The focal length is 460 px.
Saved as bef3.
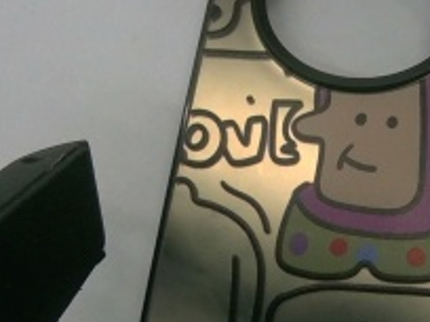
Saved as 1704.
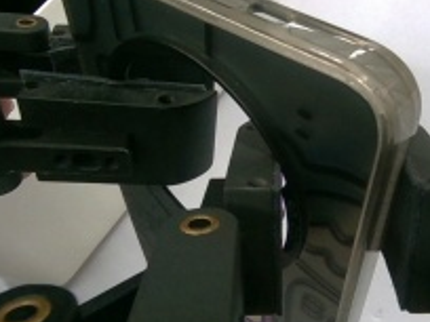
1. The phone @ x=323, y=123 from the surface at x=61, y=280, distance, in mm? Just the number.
268
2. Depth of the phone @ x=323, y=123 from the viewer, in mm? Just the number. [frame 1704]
78
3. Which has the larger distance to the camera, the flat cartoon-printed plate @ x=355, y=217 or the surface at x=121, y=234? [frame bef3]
surface at x=121, y=234
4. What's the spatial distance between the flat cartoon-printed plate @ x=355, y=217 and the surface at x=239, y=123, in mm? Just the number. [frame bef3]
34
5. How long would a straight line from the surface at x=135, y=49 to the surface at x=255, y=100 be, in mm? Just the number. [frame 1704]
32
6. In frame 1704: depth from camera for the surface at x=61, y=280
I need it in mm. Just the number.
307
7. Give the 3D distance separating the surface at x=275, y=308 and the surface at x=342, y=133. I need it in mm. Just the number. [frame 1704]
34
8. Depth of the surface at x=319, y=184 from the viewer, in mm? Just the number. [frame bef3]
97
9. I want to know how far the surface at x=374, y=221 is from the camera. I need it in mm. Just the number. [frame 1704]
84
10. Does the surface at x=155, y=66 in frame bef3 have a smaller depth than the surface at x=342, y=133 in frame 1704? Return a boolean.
False
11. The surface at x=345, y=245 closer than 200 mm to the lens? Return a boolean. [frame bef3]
True
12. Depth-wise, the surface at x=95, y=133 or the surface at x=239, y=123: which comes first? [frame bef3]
surface at x=239, y=123
